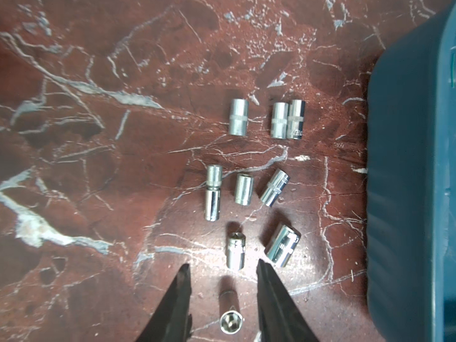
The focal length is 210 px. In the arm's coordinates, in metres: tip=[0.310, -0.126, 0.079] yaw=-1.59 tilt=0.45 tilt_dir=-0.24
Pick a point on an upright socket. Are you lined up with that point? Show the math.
Upright socket: pixel (230, 321)
Where the gripper would land: (216, 220)
Gap right in the picture ≈ 0.008 m
Gap up in the picture ≈ -0.061 m
Picture right, in the arm's axes = (cos(yaw), sin(yaw)) = (cos(-1.59), sin(-1.59)) = (-0.019, -1.000)
Picture up, in the arm's axes = (-sin(yaw), cos(yaw)) = (1.000, -0.019)
Move = gap right · picture right + gap up · picture up = 0.008 · (-0.019, -1.000) + (-0.061) · (1.000, -0.019) = (-0.061, -0.007) m
New position = tip + move = (0.310, -0.126) + (-0.061, -0.007) = (0.249, -0.133) m
Distance to move = √((-0.061)² + (-0.007)²) = 0.061 m
Lined up (within 0.02 m)? 0.061 ≥ 0.02, so no
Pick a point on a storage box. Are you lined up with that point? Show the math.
Storage box: pixel (407, 193)
Where the gripper would land: (216, 220)
Gap right in the picture ≈ 0.102 m
Gap up in the picture ≈ 0.028 m
Picture right, in the arm's axes = (cos(yaw), sin(yaw)) = (cos(-1.59), sin(-1.59)) = (-0.019, -1.000)
Picture up, in the arm's axes = (-sin(yaw), cos(yaw)) = (1.000, -0.019)
Move = gap right · picture right + gap up · picture up = 0.102 · (-0.019, -1.000) + 0.028 · (1.000, -0.019) = (0.026, -0.103) m
New position = tip + move = (0.310, -0.126) + (0.026, -0.103) = (0.336, -0.229) m
Distance to move = √(0.026² + (-0.103)²) = 0.106 m
Lined up (within 0.02 m)? 0.106 ≥ 0.02, so no
